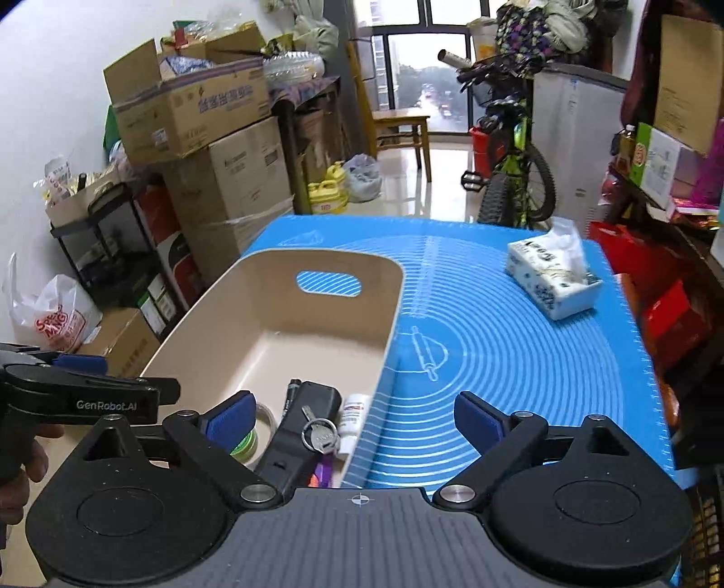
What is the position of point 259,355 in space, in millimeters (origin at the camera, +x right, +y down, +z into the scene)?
(-128, 46, 415)

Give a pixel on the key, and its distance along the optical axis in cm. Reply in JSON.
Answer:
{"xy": [321, 437], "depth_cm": 28.9}

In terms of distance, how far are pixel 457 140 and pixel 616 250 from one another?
2394 millimetres

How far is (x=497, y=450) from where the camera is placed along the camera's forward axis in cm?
7.2

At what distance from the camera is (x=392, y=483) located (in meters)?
0.284

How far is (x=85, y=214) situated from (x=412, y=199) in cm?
162.5

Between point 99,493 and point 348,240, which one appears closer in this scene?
point 99,493

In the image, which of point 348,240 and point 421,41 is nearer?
point 348,240

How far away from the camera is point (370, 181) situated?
1.720m

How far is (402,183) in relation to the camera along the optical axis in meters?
2.030

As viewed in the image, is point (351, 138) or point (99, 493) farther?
point (351, 138)

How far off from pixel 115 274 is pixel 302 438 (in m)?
1.030

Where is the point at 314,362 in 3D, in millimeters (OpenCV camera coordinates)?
(-55, 52, 401)

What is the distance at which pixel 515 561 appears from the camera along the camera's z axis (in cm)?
3.9

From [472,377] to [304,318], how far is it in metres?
0.217

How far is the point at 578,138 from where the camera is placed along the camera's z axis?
1011 millimetres

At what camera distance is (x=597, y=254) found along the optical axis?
0.510 metres

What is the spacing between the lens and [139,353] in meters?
0.910
